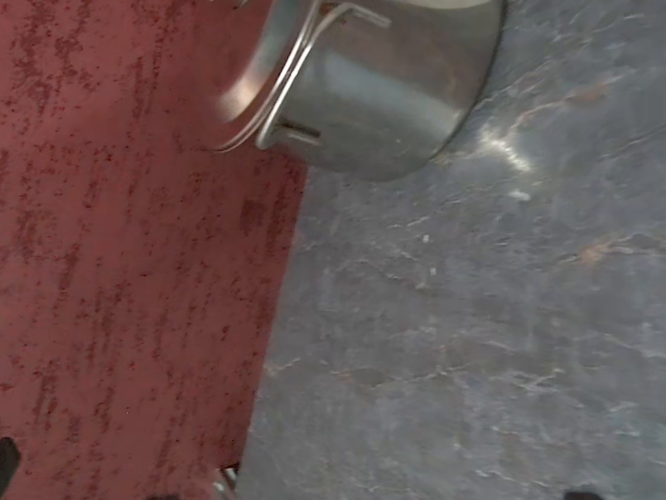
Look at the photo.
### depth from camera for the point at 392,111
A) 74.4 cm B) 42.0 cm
B

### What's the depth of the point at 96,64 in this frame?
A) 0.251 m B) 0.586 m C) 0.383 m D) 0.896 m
B

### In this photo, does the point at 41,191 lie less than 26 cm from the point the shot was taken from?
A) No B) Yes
A

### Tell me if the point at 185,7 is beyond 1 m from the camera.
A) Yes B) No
B

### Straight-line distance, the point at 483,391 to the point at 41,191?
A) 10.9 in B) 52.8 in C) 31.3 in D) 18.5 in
D

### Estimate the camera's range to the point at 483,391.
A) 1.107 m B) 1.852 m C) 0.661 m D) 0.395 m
D

